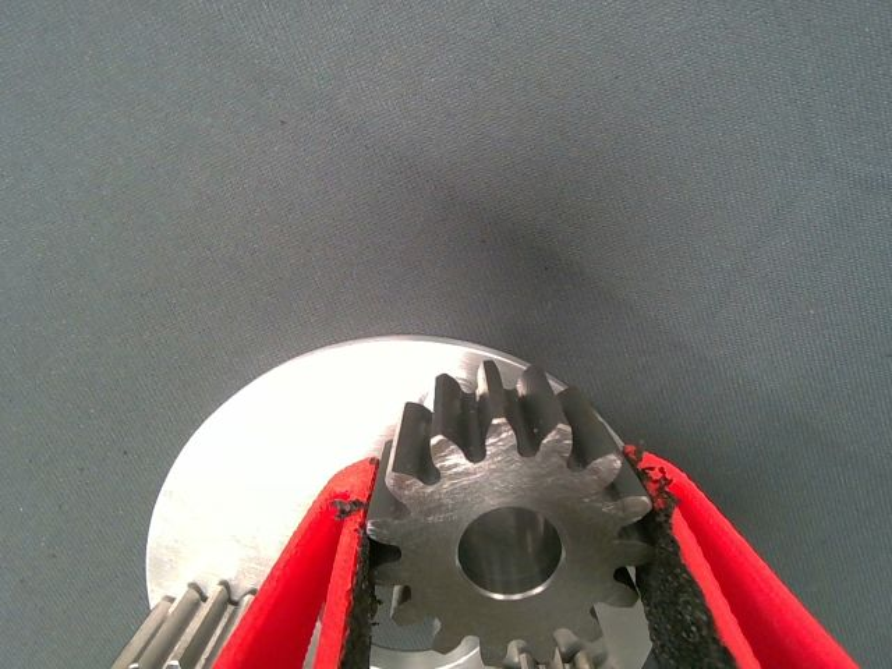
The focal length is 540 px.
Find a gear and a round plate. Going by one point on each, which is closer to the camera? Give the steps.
Gear: at (509, 505), depth ≈ 7.4 cm
Round plate: at (243, 481), depth ≈ 13.3 cm
Comparison: 7.4 < 13.3
Closer: gear
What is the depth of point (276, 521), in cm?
13.5
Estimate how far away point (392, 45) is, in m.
0.120
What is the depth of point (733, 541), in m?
0.070
